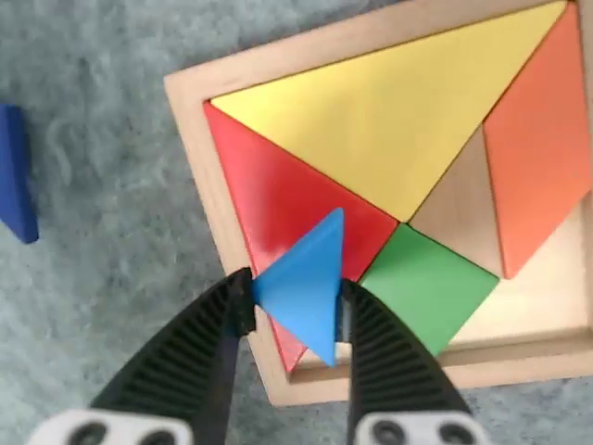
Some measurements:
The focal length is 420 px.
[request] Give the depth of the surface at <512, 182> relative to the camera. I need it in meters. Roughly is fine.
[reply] ~0.12 m
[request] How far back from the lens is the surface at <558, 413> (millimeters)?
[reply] ~149 mm
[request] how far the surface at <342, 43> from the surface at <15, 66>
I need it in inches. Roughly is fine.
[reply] ~5 in
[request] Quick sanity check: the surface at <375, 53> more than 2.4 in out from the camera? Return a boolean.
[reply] True
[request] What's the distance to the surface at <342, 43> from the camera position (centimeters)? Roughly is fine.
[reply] ~12 cm
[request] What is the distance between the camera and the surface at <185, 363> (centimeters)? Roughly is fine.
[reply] ~9 cm
